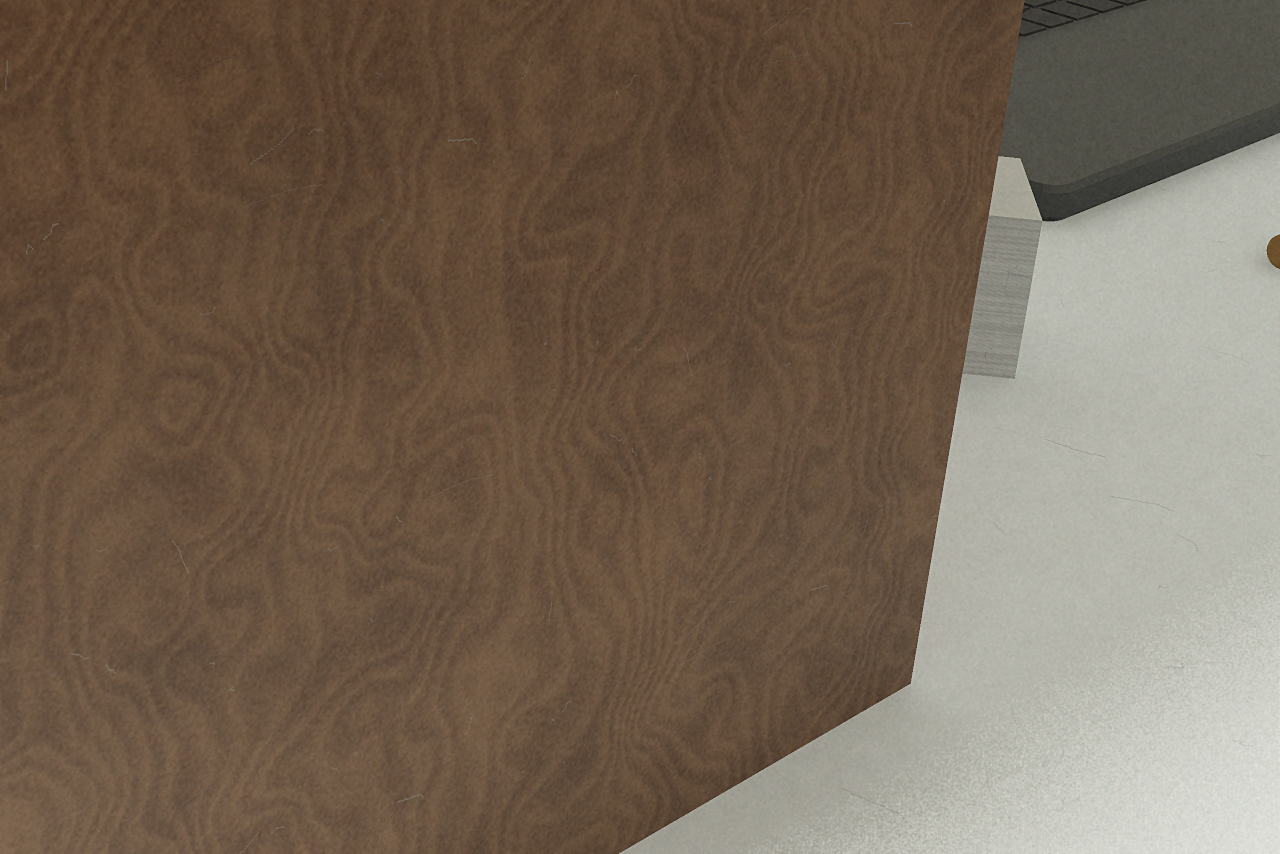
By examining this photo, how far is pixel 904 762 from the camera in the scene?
1.727ft

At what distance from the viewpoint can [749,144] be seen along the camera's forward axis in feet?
1.446

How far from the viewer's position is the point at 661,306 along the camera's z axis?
1.435ft

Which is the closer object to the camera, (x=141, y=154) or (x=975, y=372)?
(x=141, y=154)

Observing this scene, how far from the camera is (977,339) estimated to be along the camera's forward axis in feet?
2.315

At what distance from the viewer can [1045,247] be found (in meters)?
0.807

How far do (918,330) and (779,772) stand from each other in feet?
0.295

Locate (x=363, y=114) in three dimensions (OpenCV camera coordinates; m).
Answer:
(-0.038, -0.043, 0.366)

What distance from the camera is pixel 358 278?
377 mm

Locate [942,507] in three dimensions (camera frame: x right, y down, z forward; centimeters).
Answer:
(7.2, 1.9, 63.4)

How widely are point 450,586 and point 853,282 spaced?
0.106 metres

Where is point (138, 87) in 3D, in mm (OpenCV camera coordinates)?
(-62, -42, 332)

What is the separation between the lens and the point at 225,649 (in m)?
0.382

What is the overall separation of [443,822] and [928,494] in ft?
0.456

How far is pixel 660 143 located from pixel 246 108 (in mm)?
92

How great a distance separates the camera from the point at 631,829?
48.8 cm

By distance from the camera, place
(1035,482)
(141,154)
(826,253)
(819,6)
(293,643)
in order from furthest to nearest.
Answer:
(1035,482) > (826,253) > (819,6) > (293,643) > (141,154)

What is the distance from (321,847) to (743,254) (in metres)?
0.121

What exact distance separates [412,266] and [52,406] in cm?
6.5

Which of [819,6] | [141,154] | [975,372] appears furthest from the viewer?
[975,372]

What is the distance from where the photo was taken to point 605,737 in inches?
18.49

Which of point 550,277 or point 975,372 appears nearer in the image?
point 550,277

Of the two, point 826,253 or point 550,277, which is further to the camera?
point 826,253
